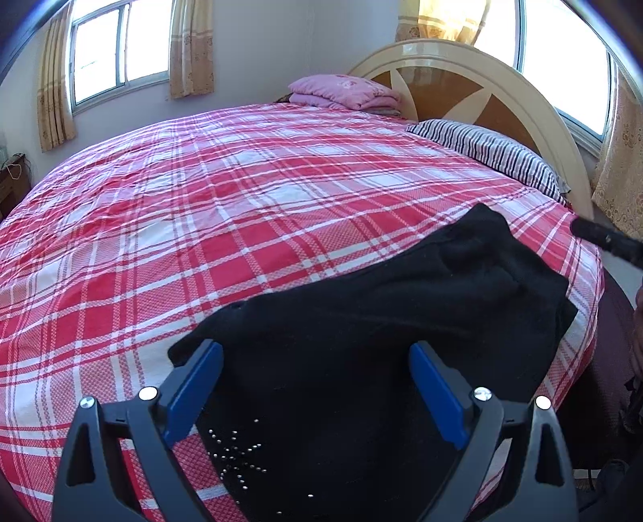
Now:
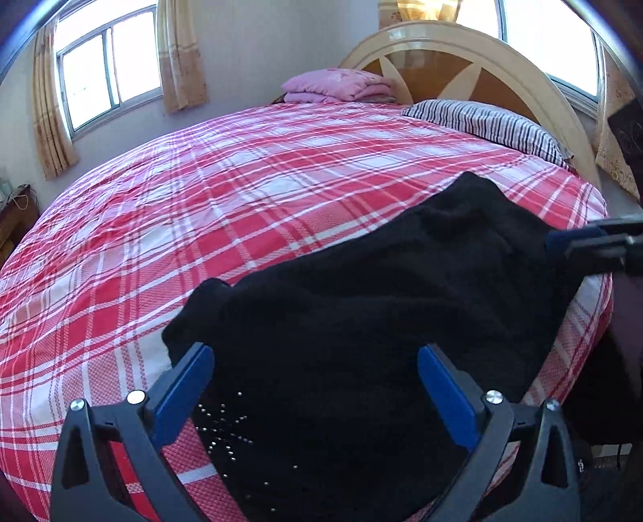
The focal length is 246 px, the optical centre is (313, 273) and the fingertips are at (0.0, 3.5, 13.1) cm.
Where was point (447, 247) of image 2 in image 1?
[457, 280]
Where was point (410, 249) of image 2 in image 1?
[421, 279]
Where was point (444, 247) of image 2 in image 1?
[454, 279]
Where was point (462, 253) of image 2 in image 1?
[470, 287]
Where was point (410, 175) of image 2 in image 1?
[418, 199]
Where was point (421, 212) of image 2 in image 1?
[436, 243]
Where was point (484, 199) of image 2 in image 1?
[495, 234]
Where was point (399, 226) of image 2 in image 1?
[414, 255]
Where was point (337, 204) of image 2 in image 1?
[349, 223]
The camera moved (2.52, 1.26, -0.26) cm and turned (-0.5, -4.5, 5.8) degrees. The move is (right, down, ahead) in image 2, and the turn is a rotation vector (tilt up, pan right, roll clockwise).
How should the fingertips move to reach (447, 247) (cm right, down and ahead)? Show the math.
Match in image 1: (457, 280)
Lens distortion: too large to triangulate
Depth ≈ 14.2 cm
Right of the camera ≈ 8.7 cm
Down from the camera ≈ -1.7 cm
From the fingertips = (right, down, depth) - fingertips = (8.7, -1.7, 14.2) - (0.0, 3.5, 13.1) = (8.7, -5.2, 1.1) cm
Would the fingertips close on that exact spot? no
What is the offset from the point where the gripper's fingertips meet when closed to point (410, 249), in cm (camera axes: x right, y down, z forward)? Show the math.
Match in image 1: (421, 279)
Lens distortion: too large to triangulate
Depth ≈ 14.0 cm
Right of the camera ≈ 5.8 cm
Down from the camera ≈ -1.4 cm
From the fingertips = (right, down, depth) - fingertips = (5.8, -1.4, 14.0) - (0.0, 3.5, 13.1) = (5.8, -4.9, 0.9) cm
Would the fingertips close on that exact spot? no
